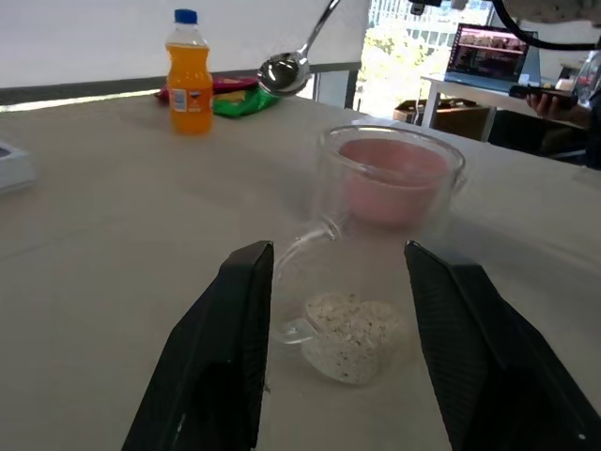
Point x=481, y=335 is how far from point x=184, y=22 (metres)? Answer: 0.529 m or so.
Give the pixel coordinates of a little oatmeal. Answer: x=349, y=324
